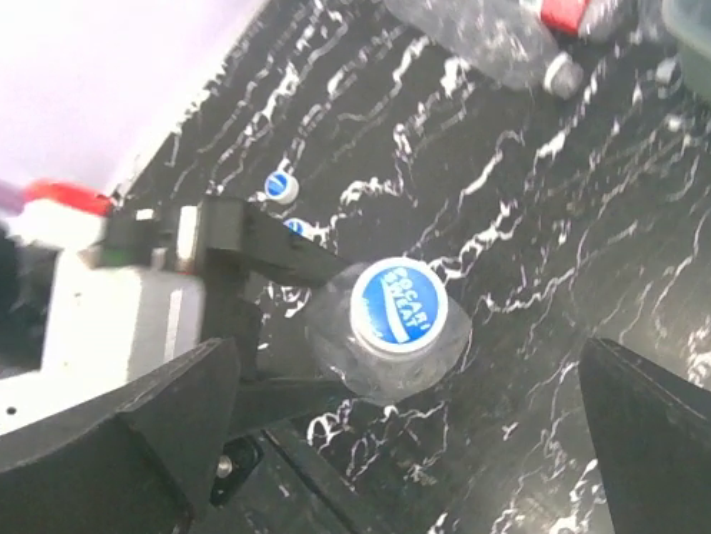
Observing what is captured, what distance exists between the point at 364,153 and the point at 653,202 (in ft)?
0.894

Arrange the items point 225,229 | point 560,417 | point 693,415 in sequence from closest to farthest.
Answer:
1. point 693,415
2. point 225,229
3. point 560,417

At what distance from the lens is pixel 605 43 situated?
0.525m

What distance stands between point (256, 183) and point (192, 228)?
424 millimetres

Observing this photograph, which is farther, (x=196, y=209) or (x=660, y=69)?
(x=660, y=69)

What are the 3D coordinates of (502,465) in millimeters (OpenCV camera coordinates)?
(119, 160, 490)

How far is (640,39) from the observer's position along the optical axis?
0.512m

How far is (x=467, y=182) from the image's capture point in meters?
0.556

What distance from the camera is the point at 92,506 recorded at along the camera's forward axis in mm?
86

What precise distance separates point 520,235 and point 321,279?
284 mm

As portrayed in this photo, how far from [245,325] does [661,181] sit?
365mm

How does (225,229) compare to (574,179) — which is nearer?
(225,229)

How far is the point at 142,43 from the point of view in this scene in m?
0.726

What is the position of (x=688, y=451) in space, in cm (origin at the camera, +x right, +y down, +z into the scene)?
(4.8, 2.7, 8.5)

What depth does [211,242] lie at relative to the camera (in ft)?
0.805

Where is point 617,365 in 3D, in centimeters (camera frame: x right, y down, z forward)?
(5.1, 1.9, 11.6)

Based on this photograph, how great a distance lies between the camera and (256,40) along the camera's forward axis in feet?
2.323

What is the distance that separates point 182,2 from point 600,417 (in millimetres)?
725

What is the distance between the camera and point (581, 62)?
532 millimetres

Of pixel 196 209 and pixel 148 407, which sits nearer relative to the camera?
pixel 148 407

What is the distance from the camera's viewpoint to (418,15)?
0.569 metres

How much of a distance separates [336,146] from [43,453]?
56.6 centimetres

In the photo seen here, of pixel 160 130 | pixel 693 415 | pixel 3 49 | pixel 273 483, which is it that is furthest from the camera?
pixel 160 130
